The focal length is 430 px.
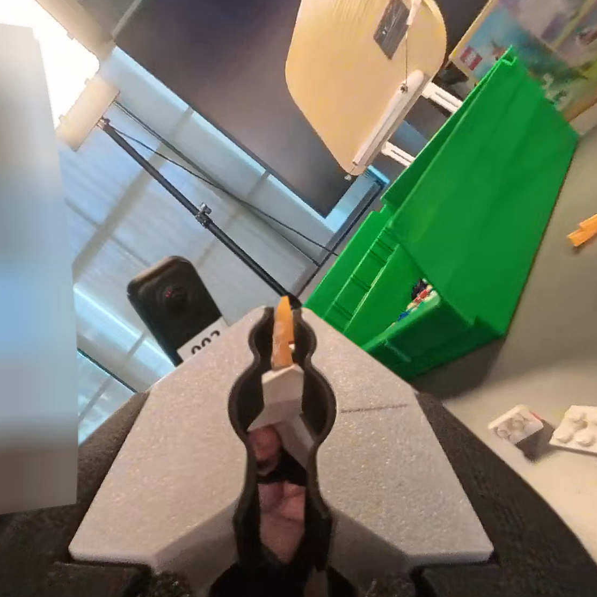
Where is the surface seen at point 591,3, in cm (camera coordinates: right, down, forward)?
(24.2, -23.9, 40.3)

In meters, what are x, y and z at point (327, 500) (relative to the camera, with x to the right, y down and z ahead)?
(0.005, 0.034, 0.069)

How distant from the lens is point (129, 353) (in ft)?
9.923

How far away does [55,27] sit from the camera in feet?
3.201

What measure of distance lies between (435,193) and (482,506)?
0.248m

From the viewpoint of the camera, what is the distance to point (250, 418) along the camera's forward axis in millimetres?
105

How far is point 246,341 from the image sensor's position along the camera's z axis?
11.3 cm

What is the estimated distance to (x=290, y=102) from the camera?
1.663 m

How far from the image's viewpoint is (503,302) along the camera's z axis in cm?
28.5

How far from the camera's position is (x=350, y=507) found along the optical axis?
67 millimetres

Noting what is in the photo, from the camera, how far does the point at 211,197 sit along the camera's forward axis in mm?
3120

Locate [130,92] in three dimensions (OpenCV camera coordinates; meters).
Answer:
(-1.159, -1.366, 3.120)

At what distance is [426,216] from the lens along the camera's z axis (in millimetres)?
276
